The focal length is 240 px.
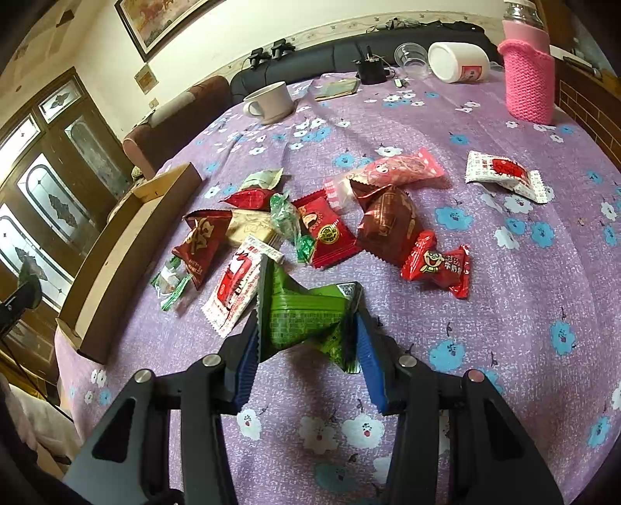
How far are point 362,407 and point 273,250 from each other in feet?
0.371

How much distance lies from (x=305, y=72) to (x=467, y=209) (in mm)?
1461

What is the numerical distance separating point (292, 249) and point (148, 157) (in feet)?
4.652

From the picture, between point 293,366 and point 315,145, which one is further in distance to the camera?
point 315,145

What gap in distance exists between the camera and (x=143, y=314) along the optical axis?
191mm

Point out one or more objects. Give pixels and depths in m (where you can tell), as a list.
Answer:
- cardboard tray [117, 252]: 0.307 m
- purple flowered tablecloth [524, 271]
- white mug [270, 102]: 0.351 m
- pink knitted bottle [528, 83]
- tipped white cup [458, 61]

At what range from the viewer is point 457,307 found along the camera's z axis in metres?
0.107

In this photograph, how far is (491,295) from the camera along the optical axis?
0.102 meters

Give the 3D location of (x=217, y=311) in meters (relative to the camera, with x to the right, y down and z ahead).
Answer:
(-0.066, 0.040, 0.161)

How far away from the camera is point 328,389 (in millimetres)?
106

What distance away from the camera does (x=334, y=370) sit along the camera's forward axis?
11.2 cm

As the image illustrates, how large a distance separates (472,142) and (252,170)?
256 mm

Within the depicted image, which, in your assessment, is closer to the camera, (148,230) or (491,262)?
(491,262)

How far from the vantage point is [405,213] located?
12.0 centimetres

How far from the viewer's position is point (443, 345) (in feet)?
0.325

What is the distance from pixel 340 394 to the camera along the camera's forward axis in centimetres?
10.3

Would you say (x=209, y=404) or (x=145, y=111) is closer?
(x=209, y=404)

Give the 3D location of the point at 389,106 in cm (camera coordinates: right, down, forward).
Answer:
(11.4, -21.2, 27.6)
